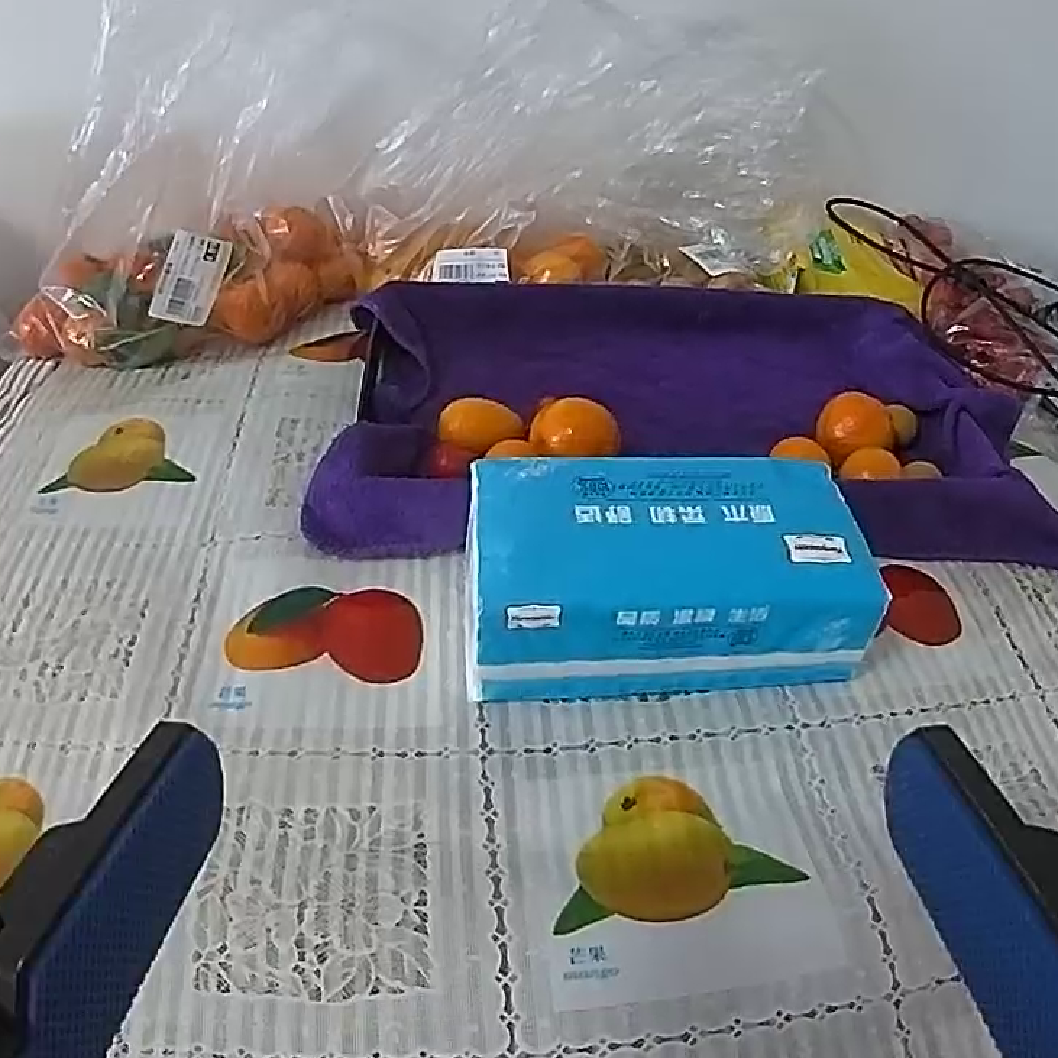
- In this photo, which way must the blue tissue pack travel vertically to reach the purple towel located at x=693, y=369: up or down?
- up
- Is the blue tissue pack too wide for a parallel gripper with a 4 centimetres stroke? (Y/N)
- Y
- To be at the purple towel located at x=693, y=369, must the blue tissue pack go farther from the camera or closer to it?
- farther
